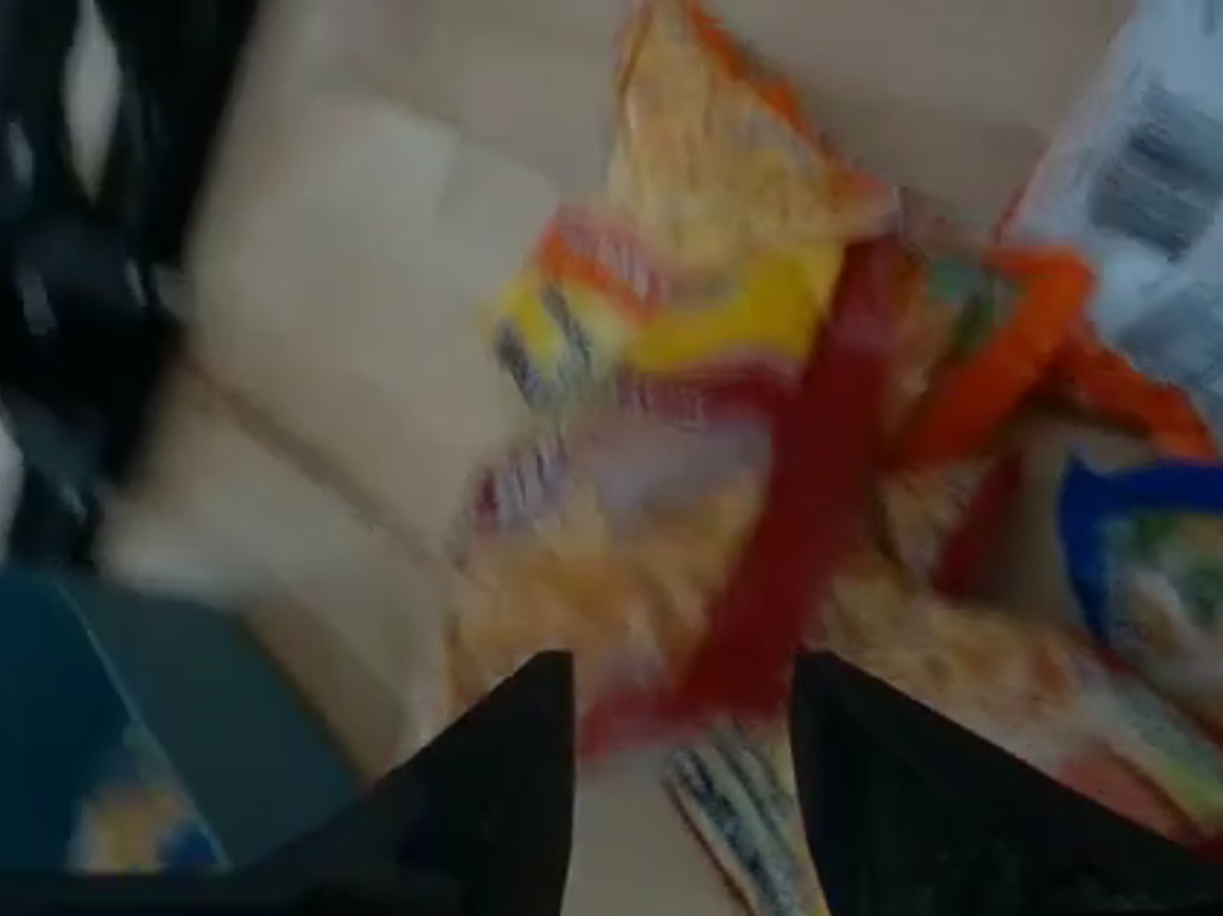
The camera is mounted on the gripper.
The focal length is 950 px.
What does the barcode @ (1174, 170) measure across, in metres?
0.020 meters
